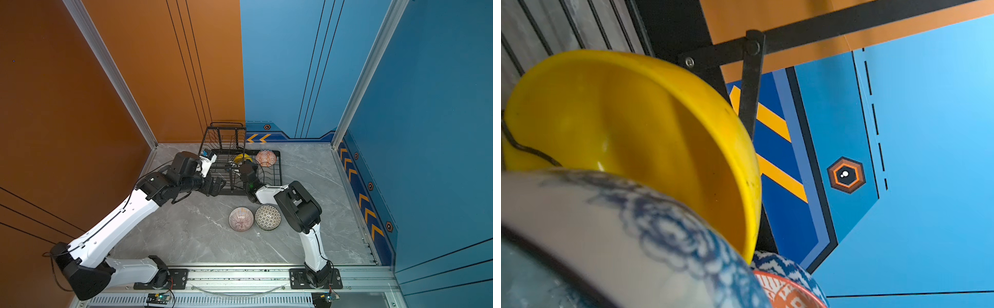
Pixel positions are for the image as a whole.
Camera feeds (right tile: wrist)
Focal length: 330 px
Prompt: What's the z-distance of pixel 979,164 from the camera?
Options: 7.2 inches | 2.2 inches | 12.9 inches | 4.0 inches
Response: 12.9 inches

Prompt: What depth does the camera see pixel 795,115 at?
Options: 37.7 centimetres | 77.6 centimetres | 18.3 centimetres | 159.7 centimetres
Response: 37.7 centimetres

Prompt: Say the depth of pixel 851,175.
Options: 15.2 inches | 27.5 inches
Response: 15.2 inches

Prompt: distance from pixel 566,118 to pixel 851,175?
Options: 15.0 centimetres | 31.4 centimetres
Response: 31.4 centimetres

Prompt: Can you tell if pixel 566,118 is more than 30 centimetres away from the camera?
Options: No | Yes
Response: No

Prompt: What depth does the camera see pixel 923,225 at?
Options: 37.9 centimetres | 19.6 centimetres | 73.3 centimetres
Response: 37.9 centimetres

